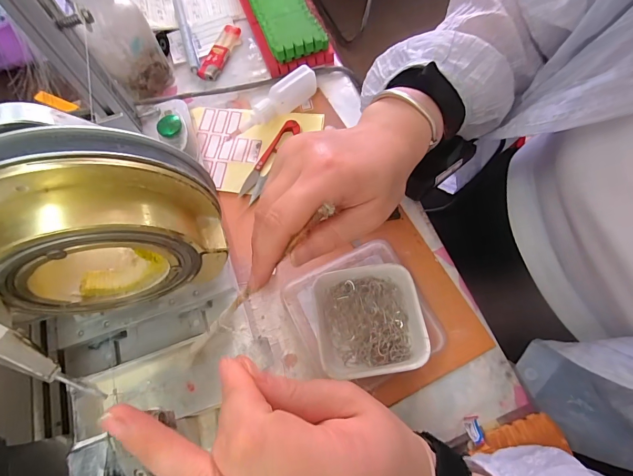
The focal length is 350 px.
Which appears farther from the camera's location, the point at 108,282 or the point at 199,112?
the point at 199,112

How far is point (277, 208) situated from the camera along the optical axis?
0.200m

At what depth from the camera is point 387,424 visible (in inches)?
6.28

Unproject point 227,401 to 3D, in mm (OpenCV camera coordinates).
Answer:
(-35, 64, 138)

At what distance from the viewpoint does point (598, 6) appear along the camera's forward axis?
0.221m

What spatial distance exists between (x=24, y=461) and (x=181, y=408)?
0.301 feet

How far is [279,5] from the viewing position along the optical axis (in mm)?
409

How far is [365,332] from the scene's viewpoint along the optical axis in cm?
28.0

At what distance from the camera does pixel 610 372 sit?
240 mm

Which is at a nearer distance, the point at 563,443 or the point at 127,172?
the point at 127,172

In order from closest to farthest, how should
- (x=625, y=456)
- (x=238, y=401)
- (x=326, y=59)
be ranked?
(x=238, y=401) < (x=625, y=456) < (x=326, y=59)

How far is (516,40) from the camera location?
27.5 cm

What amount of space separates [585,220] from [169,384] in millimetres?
331

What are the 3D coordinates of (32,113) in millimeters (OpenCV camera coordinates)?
(-113, -50, 141)

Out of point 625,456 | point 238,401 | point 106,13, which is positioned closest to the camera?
point 238,401

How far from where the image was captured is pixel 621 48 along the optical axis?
0.683 ft

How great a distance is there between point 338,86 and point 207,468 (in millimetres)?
382

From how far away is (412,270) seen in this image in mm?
315

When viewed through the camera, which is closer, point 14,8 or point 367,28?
point 14,8

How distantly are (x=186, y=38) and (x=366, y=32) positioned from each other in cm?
104.2

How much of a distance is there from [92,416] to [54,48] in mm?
273

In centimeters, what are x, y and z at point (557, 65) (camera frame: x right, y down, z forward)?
(18.3, -13.1, 26.7)

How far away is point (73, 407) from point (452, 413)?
27.4cm
